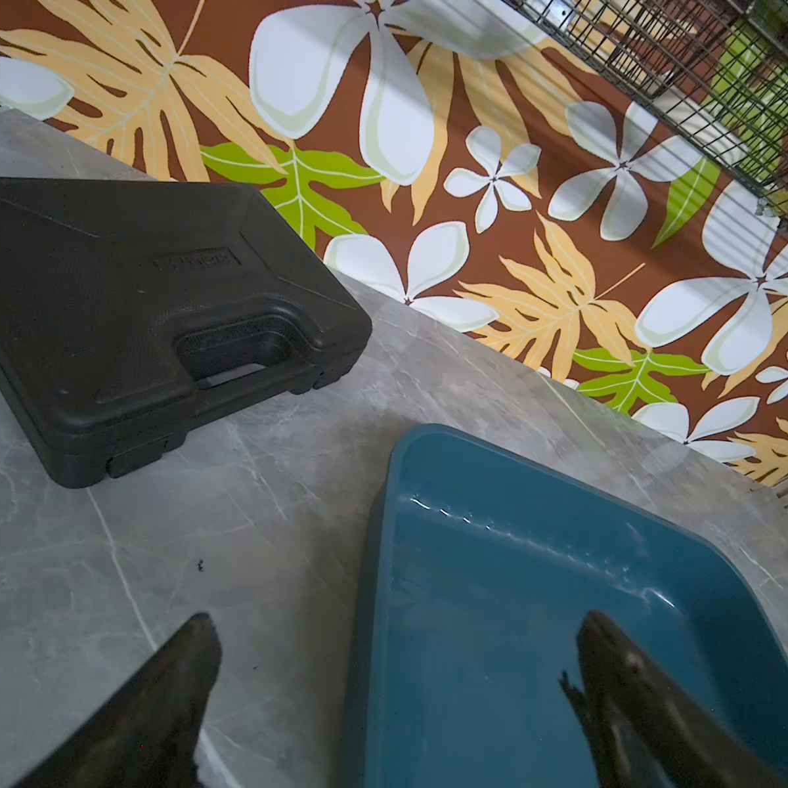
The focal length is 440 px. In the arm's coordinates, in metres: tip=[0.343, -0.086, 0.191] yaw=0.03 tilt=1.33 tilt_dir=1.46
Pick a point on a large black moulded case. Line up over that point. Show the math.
Large black moulded case: pixel (126, 291)
Where the gripper would land: (210, 780)
Error right in the image ≈ -0.123 m
Error up in the image ≈ 0.196 m
Image right, in the arm's axes = (cos(yaw), sin(yaw)) = (cos(0.03), sin(0.03)) = (1.000, 0.030)
Image up, in the arm's axes = (-sin(yaw), cos(yaw)) = (-0.030, 1.000)
Move = error right × image right + error up × image up = -0.123 × (1.000, 0.030) + 0.196 × (-0.030, 1.000) = (-0.129, 0.192) m
Goal = tip + move = (0.343, -0.086) + (-0.129, 0.192) = (0.214, 0.106) m
Distance to move = √((-0.129)² + 0.192²) = 0.231 m
Lined up before the move (within 0.02 m)? 0.231 ≥ 0.02, so no
